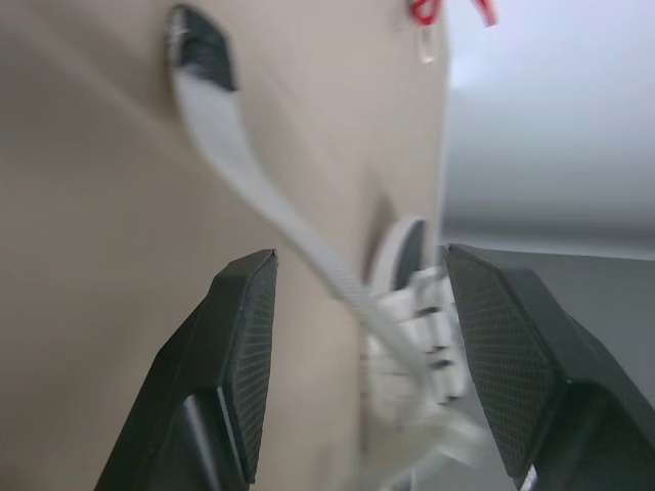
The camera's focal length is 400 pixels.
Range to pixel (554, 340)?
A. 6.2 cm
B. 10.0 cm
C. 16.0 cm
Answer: A. 6.2 cm
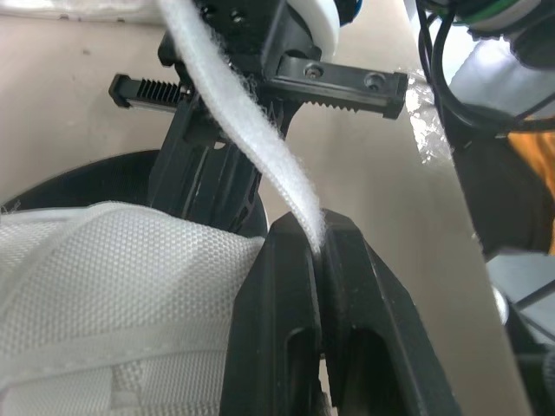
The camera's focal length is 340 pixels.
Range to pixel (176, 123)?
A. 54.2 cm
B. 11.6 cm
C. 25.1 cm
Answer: B. 11.6 cm
